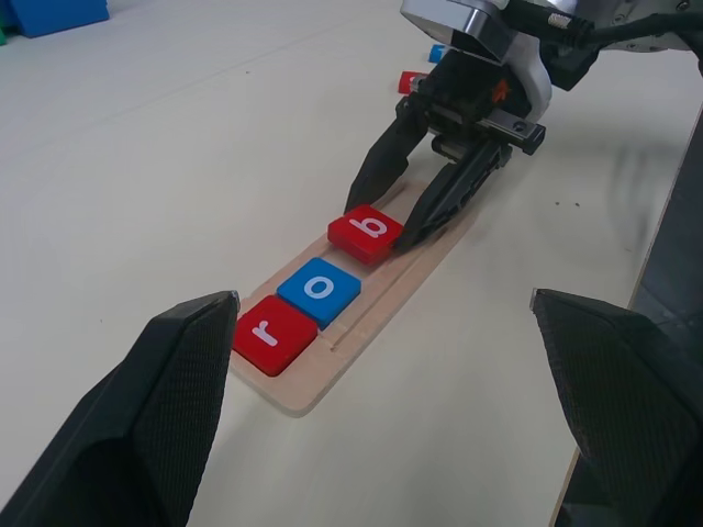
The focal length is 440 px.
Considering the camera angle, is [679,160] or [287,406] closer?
[287,406]

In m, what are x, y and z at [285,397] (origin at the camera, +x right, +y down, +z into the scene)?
(-0.026, 0.053, 0.173)

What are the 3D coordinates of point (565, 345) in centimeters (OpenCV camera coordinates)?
(4.5, 1.6, 9.0)

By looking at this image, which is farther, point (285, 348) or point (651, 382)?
point (285, 348)

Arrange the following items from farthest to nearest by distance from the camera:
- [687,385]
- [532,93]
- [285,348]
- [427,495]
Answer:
[532,93] > [285,348] > [427,495] > [687,385]

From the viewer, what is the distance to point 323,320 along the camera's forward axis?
195 mm

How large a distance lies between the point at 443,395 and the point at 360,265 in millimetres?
80

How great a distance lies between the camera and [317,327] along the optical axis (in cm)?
19.6

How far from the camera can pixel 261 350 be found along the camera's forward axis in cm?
18.3

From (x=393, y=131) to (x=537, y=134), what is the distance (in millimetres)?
77

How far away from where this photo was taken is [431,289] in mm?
221

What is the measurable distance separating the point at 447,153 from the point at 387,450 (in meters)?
0.17

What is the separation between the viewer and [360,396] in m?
0.18

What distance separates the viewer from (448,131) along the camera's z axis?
24.6cm

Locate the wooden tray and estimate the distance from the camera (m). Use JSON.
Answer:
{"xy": [387, 302], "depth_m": 0.211}

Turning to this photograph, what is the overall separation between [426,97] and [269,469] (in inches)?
7.58

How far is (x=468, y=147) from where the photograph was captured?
239 millimetres

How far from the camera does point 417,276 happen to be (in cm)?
22.4
